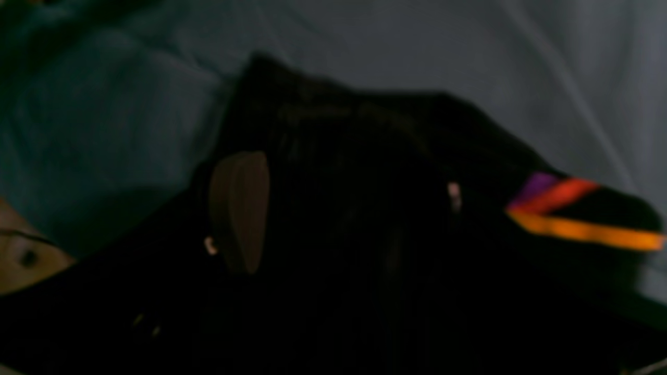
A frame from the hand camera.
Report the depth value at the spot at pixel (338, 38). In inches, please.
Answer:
7.8
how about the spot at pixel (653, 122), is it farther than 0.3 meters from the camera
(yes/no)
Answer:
No.
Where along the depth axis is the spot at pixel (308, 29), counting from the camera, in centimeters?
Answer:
20.2
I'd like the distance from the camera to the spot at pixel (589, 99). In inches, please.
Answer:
6.4
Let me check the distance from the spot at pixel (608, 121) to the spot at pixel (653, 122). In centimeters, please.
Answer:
2.3
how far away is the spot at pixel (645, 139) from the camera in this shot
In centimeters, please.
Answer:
15.4
